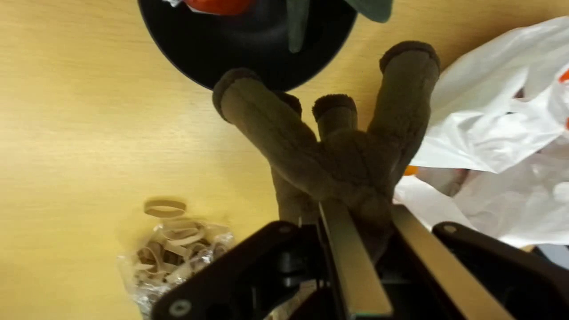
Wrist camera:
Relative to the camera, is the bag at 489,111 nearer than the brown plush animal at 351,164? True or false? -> false
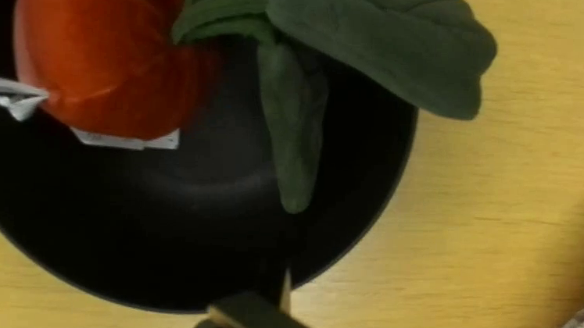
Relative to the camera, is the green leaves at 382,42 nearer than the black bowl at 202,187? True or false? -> true
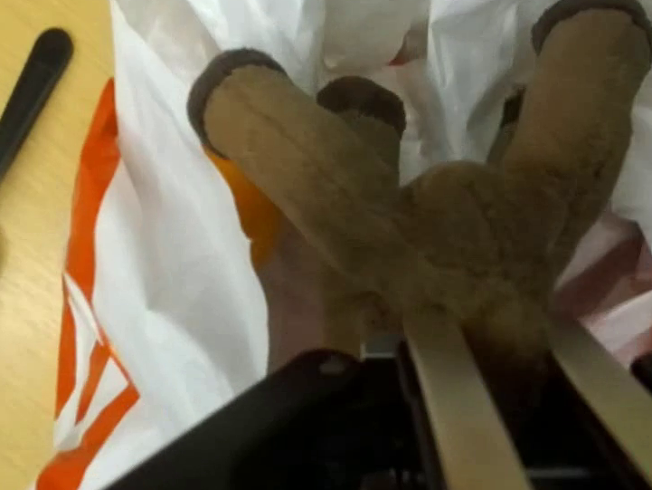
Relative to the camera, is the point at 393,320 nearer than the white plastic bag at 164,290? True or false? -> true
